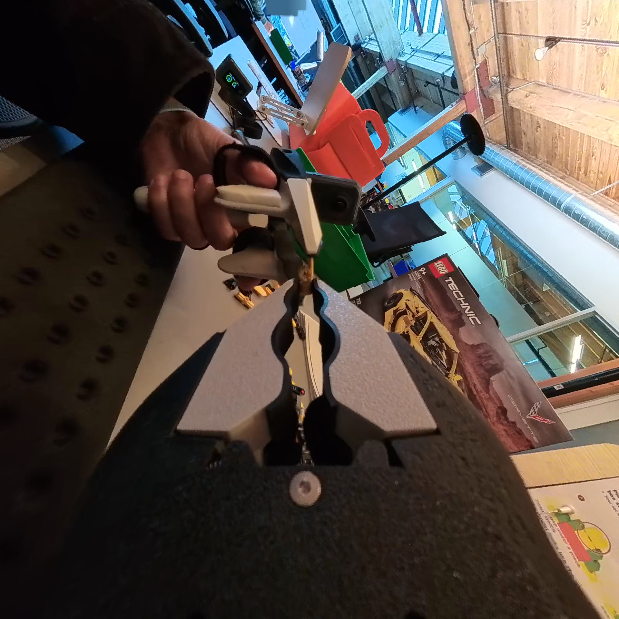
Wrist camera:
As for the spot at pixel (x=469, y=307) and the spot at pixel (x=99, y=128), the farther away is the spot at pixel (x=469, y=307).
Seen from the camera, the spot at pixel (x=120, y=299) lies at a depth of 0.171 m.
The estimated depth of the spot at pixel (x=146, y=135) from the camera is 0.205 m.
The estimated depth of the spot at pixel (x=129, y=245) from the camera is 0.194 m.
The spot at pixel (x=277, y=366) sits 0.081 m from the camera.
